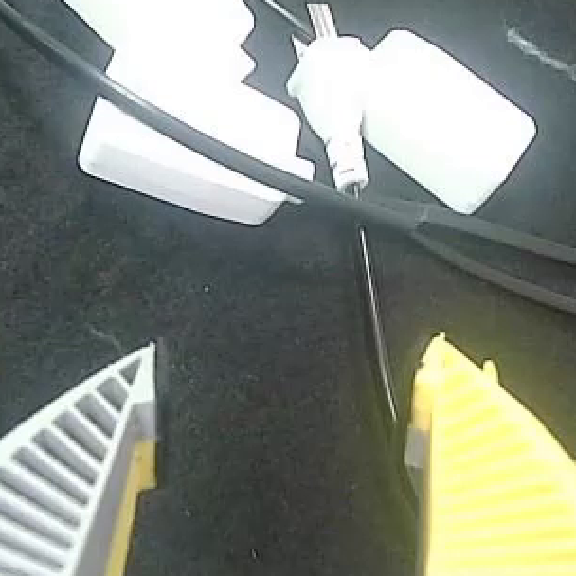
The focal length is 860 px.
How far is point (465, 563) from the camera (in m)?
0.094
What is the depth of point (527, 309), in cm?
23.1
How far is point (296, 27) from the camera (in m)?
0.240
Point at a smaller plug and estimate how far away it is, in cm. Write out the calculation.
Position in the image: (326, 82)
Opposite edges: (294, 97), (364, 98)
Size in pixels = √((364 − 294)² + (98 − 97)²) = 70 px
Physical size ≈ 1.8 cm
Depth = focal length × physical size / size in pixels = 860 × 1.8 / 70 = 22.1 cm
